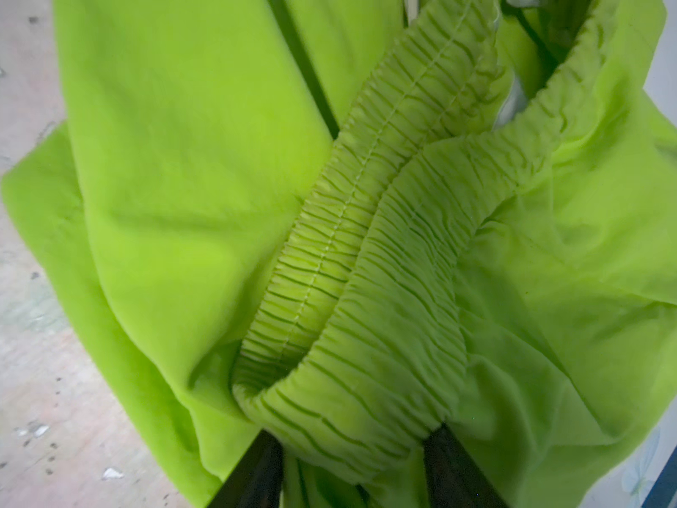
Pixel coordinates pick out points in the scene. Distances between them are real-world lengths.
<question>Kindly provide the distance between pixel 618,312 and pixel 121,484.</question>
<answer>About 252 millimetres.</answer>
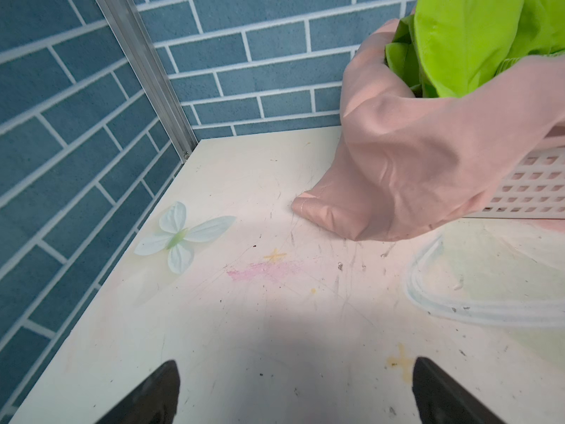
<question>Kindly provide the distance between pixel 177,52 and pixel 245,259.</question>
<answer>About 333 millimetres.</answer>
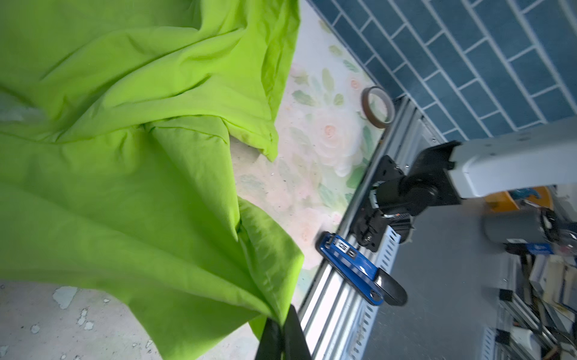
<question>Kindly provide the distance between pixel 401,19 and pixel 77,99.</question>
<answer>About 601 millimetres.</answer>
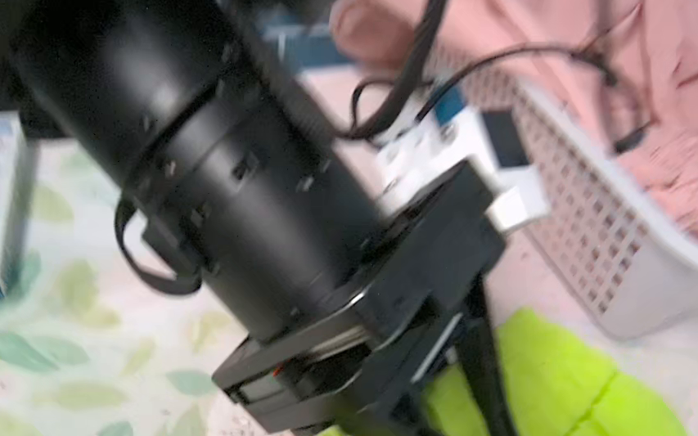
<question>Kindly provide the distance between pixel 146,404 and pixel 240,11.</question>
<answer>About 201 millimetres.</answer>
